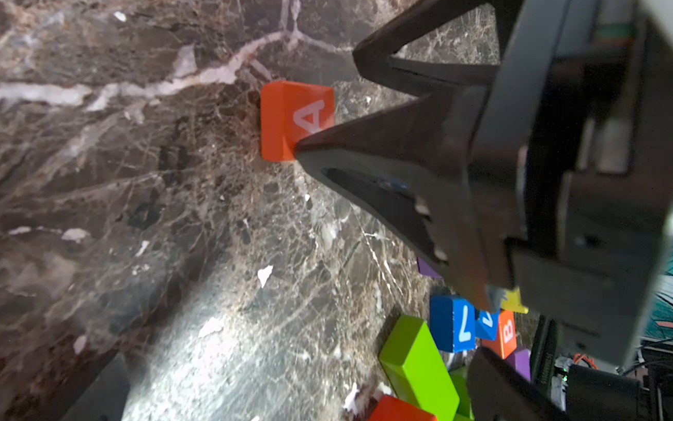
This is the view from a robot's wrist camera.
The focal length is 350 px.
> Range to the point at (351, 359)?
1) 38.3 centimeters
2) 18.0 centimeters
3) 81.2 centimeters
2)
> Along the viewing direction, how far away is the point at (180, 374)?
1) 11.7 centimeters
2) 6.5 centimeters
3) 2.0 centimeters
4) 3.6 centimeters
1)
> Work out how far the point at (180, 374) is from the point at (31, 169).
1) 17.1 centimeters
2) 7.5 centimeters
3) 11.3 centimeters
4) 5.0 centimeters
2)
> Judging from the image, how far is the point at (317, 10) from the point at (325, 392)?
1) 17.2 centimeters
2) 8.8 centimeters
1)
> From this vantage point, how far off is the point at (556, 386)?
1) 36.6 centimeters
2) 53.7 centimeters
1)
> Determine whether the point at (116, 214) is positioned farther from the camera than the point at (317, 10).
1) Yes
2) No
2)
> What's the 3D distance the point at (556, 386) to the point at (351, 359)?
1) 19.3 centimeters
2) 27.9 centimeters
2)
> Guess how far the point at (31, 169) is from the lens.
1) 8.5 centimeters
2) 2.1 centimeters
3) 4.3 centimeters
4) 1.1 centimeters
1)
